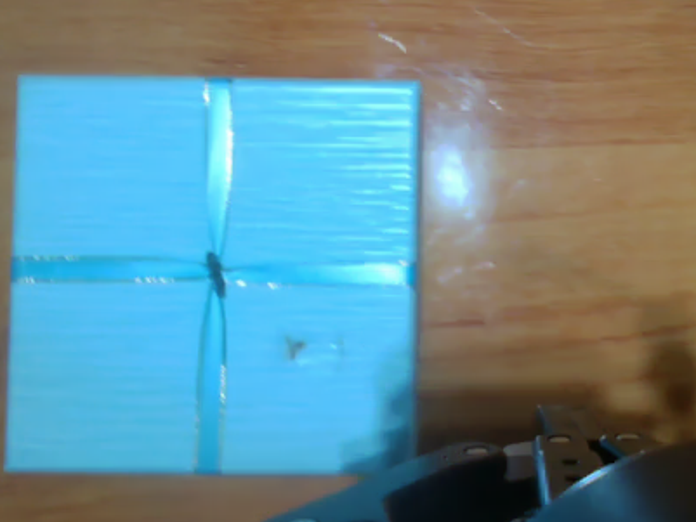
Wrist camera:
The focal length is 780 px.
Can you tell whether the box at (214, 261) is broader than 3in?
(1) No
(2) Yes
2

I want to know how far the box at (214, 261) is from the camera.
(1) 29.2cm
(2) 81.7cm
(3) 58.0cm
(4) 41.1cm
1

